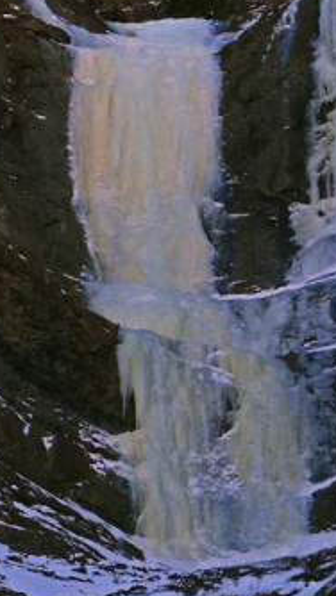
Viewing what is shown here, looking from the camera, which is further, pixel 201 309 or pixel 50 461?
pixel 201 309

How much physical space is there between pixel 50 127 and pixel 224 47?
8017 mm

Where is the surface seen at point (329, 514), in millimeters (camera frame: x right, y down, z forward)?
(3707, 4974, 30631)

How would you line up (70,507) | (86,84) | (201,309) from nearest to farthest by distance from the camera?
(70,507) < (201,309) < (86,84)

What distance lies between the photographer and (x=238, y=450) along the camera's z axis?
32543 millimetres

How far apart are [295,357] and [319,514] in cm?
533

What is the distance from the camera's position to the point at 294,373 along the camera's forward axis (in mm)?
34475

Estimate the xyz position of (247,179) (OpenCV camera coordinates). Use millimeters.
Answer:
(2485, -3713, 41573)

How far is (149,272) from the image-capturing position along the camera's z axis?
39.9 meters

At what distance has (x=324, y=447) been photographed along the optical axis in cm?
3294

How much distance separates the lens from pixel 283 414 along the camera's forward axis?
33.4m

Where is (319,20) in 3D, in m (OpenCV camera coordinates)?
(4.77, -8.78, 41.88)

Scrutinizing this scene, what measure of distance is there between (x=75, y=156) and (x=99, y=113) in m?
2.03

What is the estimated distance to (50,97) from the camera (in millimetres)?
42492

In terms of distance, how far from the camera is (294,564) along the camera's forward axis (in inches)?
811

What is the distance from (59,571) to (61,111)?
23.4 m

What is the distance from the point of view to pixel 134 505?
30.2 m

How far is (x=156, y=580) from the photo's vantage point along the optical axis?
22.1m

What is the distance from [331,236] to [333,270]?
1.30 m

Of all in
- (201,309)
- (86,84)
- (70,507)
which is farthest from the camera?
(86,84)

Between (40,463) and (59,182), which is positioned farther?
(59,182)

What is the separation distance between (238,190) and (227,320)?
6.58 meters

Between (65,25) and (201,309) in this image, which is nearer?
(201,309)
